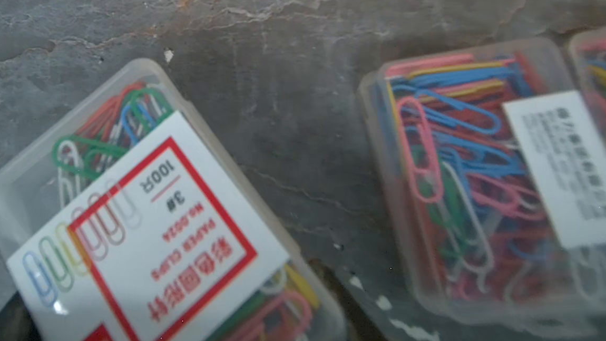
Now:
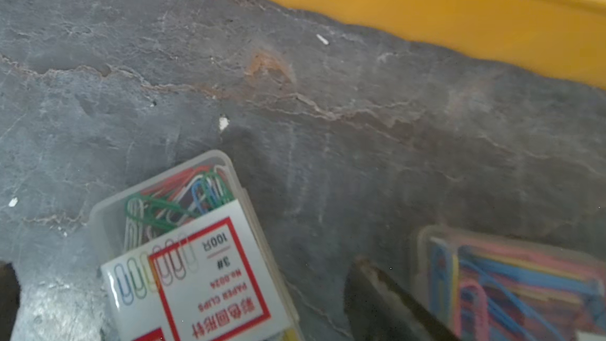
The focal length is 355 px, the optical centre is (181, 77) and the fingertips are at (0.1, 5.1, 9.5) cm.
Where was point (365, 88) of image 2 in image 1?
out of view
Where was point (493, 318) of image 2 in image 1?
[433, 122]
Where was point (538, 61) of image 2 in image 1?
out of view
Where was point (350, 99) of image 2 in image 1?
out of view
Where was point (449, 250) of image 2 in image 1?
[382, 82]
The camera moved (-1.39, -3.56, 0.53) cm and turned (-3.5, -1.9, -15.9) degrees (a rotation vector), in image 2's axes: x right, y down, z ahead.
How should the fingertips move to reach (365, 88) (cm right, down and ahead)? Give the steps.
Match in image 1: out of view, so can't triangulate
Depth by eye ≈ 14.0 cm
Right of the camera = (x - centre x) * depth / focal length = (365 - 181) * 14.0 / 355 = 7.3 cm
Down from the camera = (y - centre y) * depth / focal length = (88 - 77) * 14.0 / 355 = 0.4 cm
Offset = (right, down, depth) - fingertips = (7.3, 0.4, 14.0) - (0.1, 5.1, 9.5) = (7.2, -4.7, 4.5) cm
Is that point where the fingertips would close? no
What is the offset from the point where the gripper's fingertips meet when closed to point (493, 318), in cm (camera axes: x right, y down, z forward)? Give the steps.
Match in image 1: (433, 122)
Lens distortion: small, but non-square pixels can throw off triangulation
Depth by eye ≈ 9.5 cm
Right of the camera ≈ 8.4 cm
Down from the camera ≈ 6.1 cm
Offset = (right, down, depth) - fingertips = (8.4, 6.1, 9.5) - (0.1, 5.1, 9.5) = (8.3, 1.0, 0.0) cm
Is that point where the fingertips would close? no
